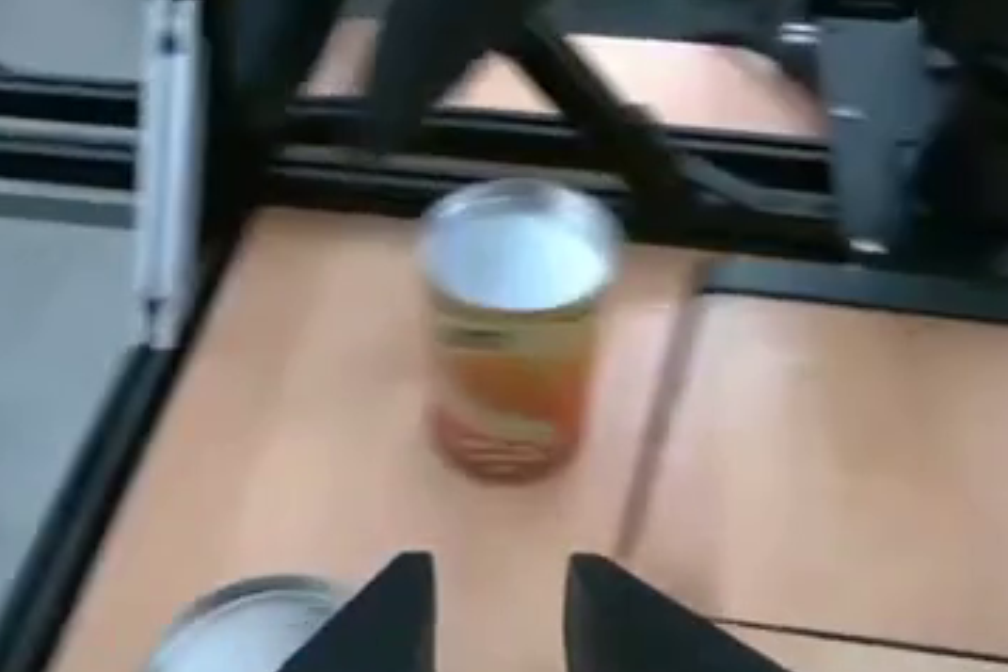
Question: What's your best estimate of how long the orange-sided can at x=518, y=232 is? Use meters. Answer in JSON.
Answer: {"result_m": 0.112}

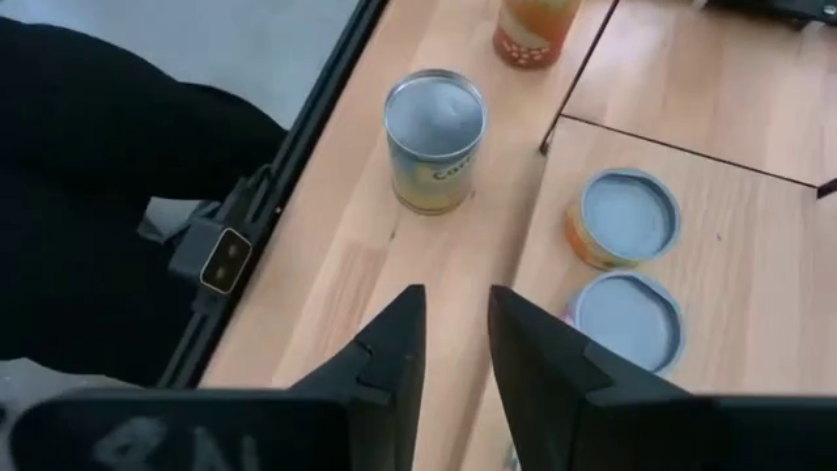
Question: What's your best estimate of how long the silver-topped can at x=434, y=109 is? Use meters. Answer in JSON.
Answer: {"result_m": 0.107}

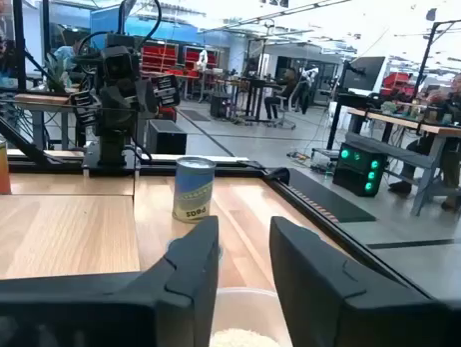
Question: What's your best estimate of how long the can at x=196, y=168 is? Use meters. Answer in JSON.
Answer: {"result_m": 0.111}

